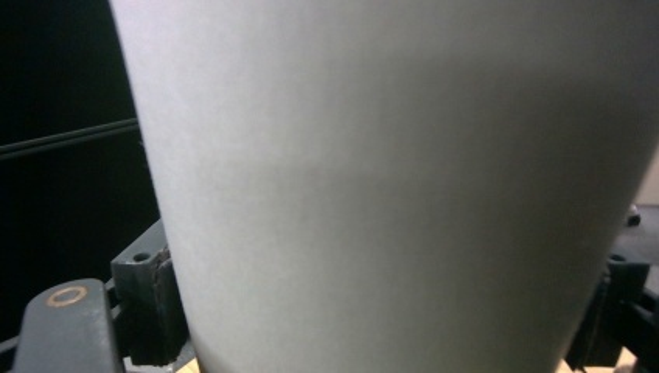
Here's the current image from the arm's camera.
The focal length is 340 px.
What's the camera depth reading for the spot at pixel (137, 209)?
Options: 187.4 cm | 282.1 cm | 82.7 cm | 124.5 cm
124.5 cm
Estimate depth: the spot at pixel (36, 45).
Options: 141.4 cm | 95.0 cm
95.0 cm
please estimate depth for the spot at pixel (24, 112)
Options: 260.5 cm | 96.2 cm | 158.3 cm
96.2 cm
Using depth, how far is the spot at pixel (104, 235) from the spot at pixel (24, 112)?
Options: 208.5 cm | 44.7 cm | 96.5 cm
44.7 cm
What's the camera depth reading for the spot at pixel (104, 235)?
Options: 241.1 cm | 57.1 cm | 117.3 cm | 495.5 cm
117.3 cm
